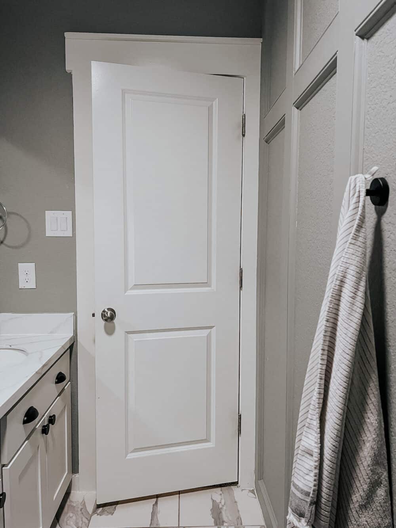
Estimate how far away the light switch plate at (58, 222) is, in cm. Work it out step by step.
Edges: (45, 224), (72, 224)
Actual size ≈ 12.5 cm
Apparent size = 72 − 45 = 27 px
Focal length ≈ 380 px
Depth = focal length × actual size / apparent size = 380 × 12.5 / 27 = 175.9 cm
